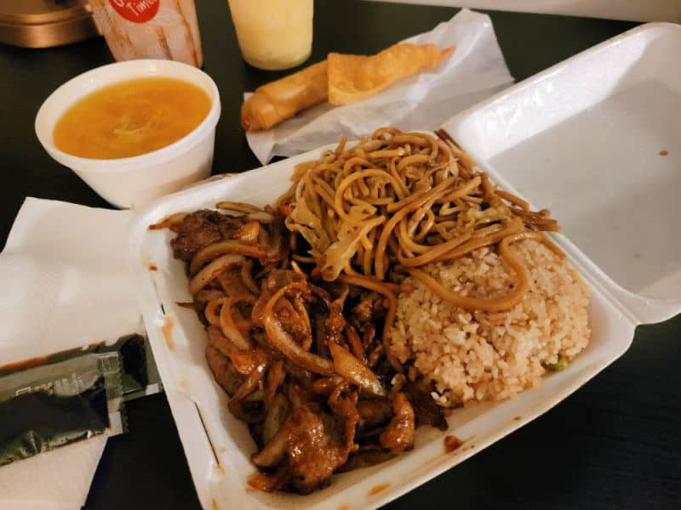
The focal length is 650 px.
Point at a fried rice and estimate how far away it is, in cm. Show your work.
Pixel: (493, 335)
Opposite edges: (396, 354), (588, 296)
Apparent size = √((588 - 396)² + (354 - 296)²) = 201 px
True size ≈ 9.4 cm
Depth = focal length · true size / apparent size = 650 · 9.4 / 201 = 30.4 cm
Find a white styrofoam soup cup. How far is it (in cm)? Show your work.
Pixel: (142, 167)
Opposite edges: (37, 119), (212, 151)
Apparent size = √((212 - 37)² + (151 - 119)²) = 178 px
True size ≈ 10.6 cm
Depth = focal length · true size / apparent size = 650 · 10.6 / 178 = 38.7 cm
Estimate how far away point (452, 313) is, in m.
0.312
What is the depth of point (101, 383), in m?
0.326
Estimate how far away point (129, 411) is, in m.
0.331
